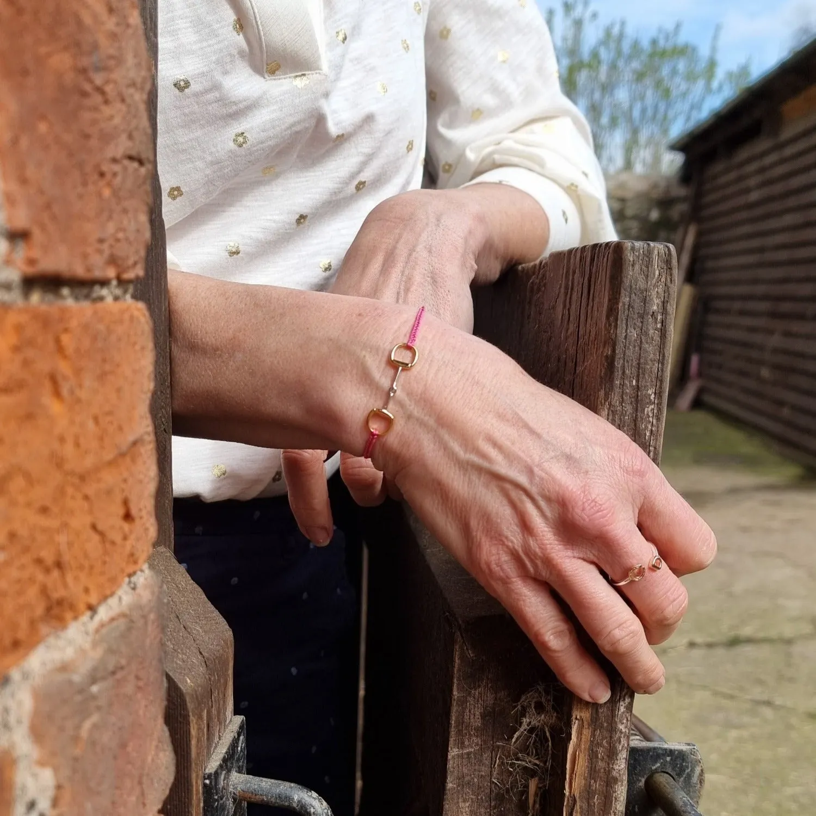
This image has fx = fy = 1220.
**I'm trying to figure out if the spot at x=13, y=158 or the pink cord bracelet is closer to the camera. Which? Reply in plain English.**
Of the two, the spot at x=13, y=158 and the pink cord bracelet, the one nearest the camera is the spot at x=13, y=158.

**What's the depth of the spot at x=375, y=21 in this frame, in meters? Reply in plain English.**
The picture puts the spot at x=375, y=21 at a depth of 0.605m.

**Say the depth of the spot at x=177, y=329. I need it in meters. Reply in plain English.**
From the viewpoint of this photo, the spot at x=177, y=329 is 0.456m away.

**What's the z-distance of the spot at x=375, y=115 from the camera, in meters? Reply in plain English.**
The distance from the camera to the spot at x=375, y=115 comes out to 0.603m.

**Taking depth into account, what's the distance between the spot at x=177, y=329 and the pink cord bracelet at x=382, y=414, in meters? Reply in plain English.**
In the real scene, the spot at x=177, y=329 and the pink cord bracelet at x=382, y=414 are separated by 0.086m, point to point.

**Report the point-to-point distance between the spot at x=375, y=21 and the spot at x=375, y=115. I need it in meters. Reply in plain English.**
From the spot at x=375, y=21 to the spot at x=375, y=115 it is 0.047m.

